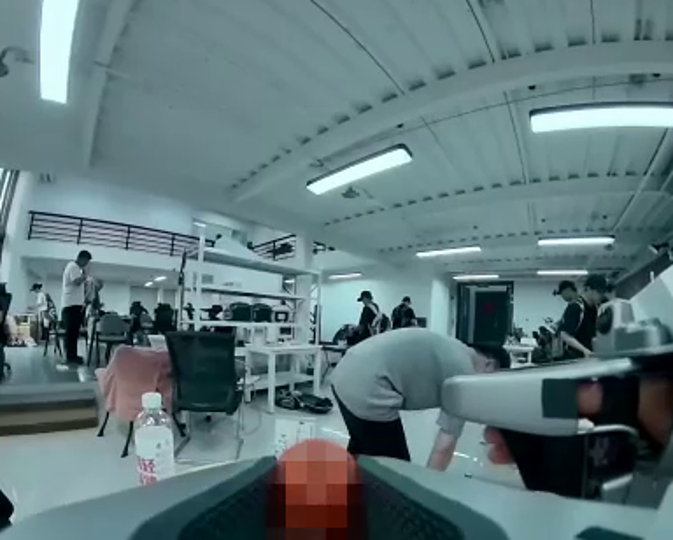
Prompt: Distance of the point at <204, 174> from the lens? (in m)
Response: around 3.186 m

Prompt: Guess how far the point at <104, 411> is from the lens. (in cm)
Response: around 182.5 cm

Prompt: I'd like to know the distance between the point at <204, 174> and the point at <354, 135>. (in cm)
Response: around 201.7 cm

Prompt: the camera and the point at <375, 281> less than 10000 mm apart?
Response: yes

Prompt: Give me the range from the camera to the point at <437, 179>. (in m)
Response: around 3.307 m

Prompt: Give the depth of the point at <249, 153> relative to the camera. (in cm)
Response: around 284.3 cm

